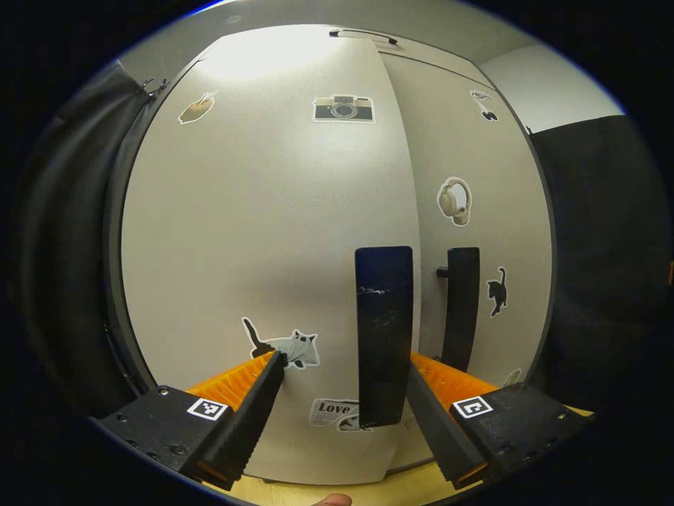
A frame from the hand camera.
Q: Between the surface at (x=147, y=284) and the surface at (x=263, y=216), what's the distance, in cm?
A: ~12.7 centimetres.
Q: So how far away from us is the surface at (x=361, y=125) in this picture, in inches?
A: ~6.0 inches.
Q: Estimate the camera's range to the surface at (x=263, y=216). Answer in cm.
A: ~14.5 centimetres.
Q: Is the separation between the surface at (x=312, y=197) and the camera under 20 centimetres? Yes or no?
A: Yes.
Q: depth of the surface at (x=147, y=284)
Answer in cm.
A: ~14.0 centimetres.
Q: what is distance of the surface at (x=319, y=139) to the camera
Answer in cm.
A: ~14.9 centimetres.
